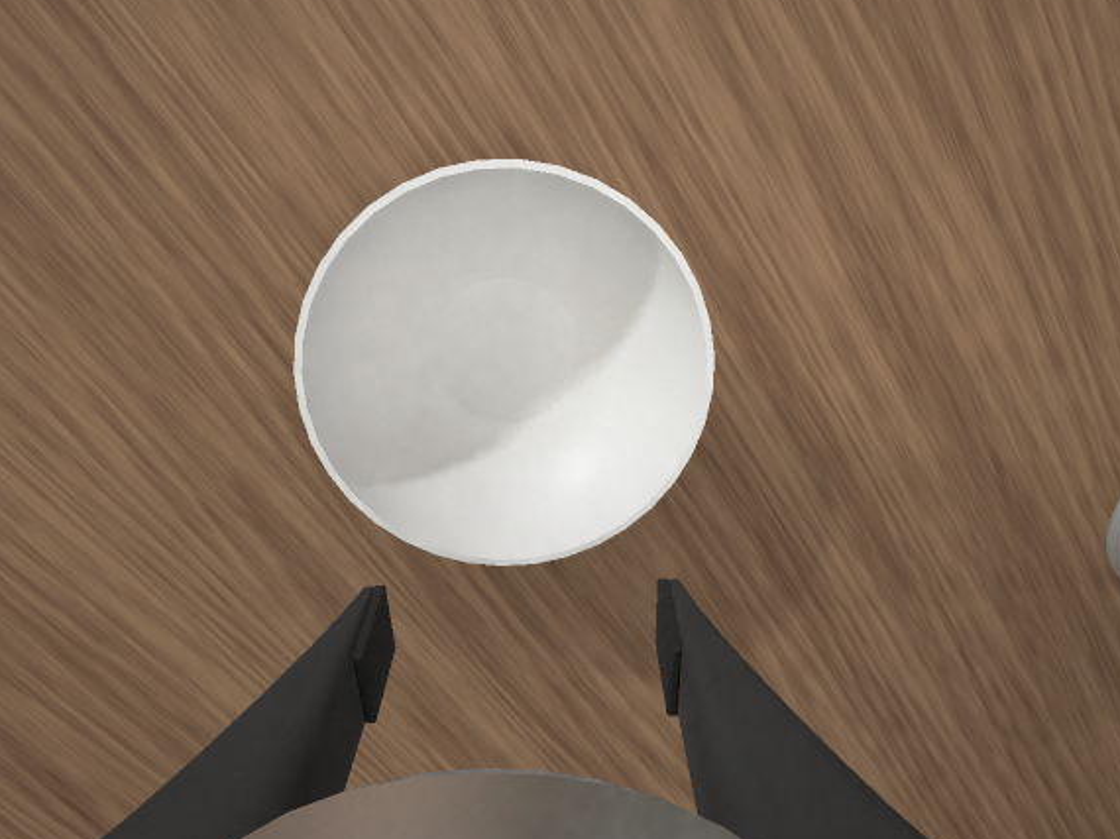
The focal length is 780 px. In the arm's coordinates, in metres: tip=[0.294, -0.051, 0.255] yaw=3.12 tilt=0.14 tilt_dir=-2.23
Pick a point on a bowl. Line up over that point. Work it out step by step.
Bowl: at (504, 362)
Spot straight below the gripper: (505, 359)
Gap right in the picture ≈ -0.001 m
Gap up in the picture ≈ -0.001 m
Picture right, in the arm's axes = (cos(yaw), sin(yaw)) = (cos(3.12), sin(3.12)) = (-1.000, 0.022)
Picture up, in the arm's axes = (-sin(yaw), cos(yaw)) = (-0.022, -1.000)
Move = gap right × picture right + gap up × picture up = -0.001 × (-1.000, 0.022) + (-0.001) × (-0.022, -1.000) = (0.001, 0.001) m
Target = tip + move = (0.294, -0.051) + (0.001, 0.001) = (0.295, -0.050) m
Distance to move = √(0.001² + 0.001²) = 0.001 m
Lined up to begin with (within 0.02 m)? 0.001 < 0.02, so yes
